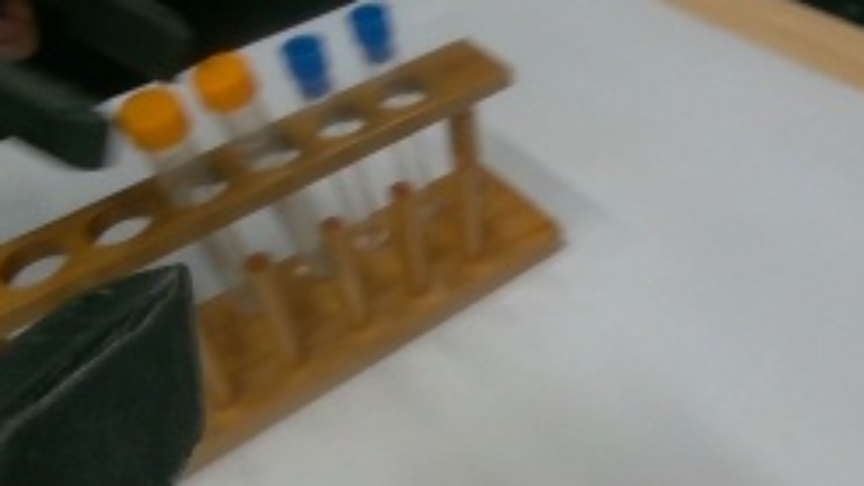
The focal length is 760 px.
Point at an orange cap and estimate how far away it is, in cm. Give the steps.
Position in the image: (152, 117)
Endpoints: (131, 96), (178, 143)
Size in the image = √((178 - 131)² + (143 - 96)²) = 66 px
Real size ≈ 2.2 cm
Distance = focal length · real size / size in the image = 760 · 2.2 / 66 = 25.3 cm
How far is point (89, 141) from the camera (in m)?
0.219
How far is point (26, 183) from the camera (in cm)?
42.7
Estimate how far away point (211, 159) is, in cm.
29.0
